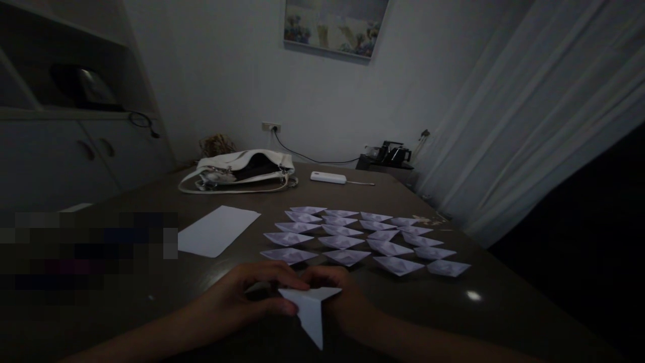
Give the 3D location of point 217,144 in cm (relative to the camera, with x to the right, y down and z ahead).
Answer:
(-81.4, -39.0, 121.2)

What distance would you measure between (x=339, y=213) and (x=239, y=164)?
382 millimetres

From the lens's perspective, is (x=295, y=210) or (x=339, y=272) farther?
(x=295, y=210)

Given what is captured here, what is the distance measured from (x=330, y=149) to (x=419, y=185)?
934 mm

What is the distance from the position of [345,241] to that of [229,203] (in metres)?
0.37

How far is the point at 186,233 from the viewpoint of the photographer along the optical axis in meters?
0.32

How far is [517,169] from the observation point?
0.82m

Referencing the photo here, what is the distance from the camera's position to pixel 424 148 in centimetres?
150.4

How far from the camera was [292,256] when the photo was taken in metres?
0.27

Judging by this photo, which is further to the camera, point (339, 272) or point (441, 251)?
point (441, 251)

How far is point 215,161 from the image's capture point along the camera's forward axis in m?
0.54

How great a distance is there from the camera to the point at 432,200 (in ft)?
4.19

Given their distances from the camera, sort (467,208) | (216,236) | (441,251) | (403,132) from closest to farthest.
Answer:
1. (216,236)
2. (441,251)
3. (467,208)
4. (403,132)

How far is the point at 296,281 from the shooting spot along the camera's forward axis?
0.18 meters

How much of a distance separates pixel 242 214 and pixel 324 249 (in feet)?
0.69

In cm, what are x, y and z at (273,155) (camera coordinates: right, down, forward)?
(-18.6, -12.9, 56.8)

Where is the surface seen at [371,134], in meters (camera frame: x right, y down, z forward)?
(0.409, -0.587, 1.443)

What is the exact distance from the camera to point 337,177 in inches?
26.11

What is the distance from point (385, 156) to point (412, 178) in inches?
17.84

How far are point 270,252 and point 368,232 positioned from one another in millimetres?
214

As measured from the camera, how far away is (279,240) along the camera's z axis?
11.86 inches

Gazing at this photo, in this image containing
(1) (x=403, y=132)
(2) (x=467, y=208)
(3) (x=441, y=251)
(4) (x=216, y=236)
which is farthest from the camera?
(1) (x=403, y=132)
